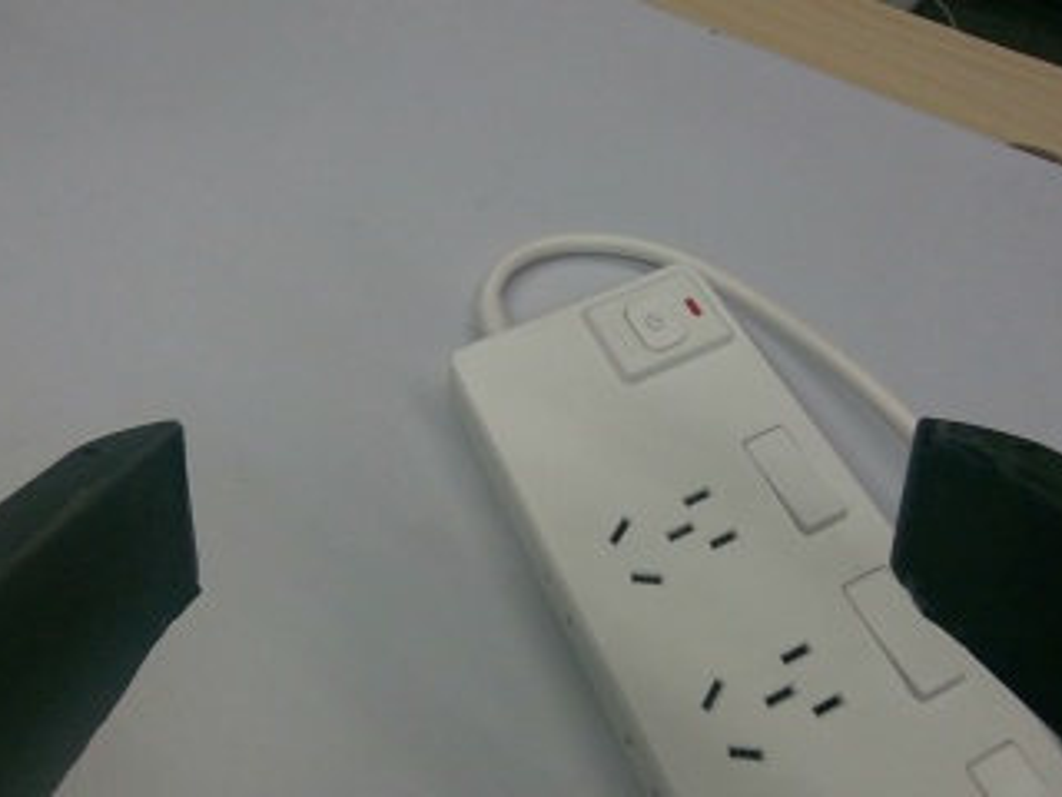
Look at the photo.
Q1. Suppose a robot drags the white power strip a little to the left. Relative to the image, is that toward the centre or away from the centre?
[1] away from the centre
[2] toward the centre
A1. 2

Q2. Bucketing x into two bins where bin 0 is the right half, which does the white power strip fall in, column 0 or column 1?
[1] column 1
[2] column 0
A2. 2

